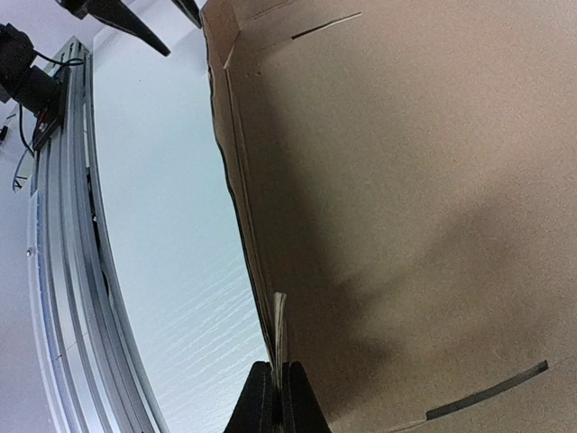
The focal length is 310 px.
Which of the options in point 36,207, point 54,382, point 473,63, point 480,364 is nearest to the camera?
point 480,364

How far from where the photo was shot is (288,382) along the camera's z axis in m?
0.078

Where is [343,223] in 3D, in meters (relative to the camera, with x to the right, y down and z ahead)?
(0.030, 0.003, 0.150)

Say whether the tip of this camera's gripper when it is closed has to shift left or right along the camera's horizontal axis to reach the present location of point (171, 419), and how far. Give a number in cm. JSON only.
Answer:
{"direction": "left", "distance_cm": 6.5}

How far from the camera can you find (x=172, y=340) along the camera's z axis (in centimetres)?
16.9

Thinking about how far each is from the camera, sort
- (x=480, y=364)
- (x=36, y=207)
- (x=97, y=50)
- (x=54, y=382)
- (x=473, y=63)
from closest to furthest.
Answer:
(x=480, y=364) < (x=473, y=63) < (x=54, y=382) < (x=36, y=207) < (x=97, y=50)

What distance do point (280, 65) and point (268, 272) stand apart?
0.150 meters

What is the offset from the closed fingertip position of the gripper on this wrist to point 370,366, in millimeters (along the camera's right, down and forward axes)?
(39, 13, 28)

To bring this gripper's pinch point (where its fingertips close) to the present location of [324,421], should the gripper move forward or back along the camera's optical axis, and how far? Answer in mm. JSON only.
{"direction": "back", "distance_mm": 33}

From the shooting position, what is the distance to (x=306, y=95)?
0.624 feet

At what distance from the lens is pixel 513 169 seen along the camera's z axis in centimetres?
12.5

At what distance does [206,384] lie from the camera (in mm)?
151

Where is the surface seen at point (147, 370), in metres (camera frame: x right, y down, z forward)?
(-0.086, 0.098, 0.169)

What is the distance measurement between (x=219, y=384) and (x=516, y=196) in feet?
0.592

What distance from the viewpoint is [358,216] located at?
0.148 m

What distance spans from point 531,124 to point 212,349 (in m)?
0.217

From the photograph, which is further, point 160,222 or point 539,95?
point 160,222

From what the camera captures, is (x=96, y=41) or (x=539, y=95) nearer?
(x=539, y=95)

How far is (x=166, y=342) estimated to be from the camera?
17.0 cm

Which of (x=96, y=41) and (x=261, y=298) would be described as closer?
(x=261, y=298)

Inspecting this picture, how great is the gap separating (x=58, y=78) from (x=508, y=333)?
2.057 ft

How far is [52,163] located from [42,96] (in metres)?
0.149

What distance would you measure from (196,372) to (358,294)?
0.101 m

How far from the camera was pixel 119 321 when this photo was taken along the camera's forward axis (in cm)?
19.0

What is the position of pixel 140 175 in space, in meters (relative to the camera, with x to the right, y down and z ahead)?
(-0.115, -0.034, 0.232)

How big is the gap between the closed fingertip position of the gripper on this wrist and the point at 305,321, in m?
0.048

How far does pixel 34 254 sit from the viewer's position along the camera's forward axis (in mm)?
243
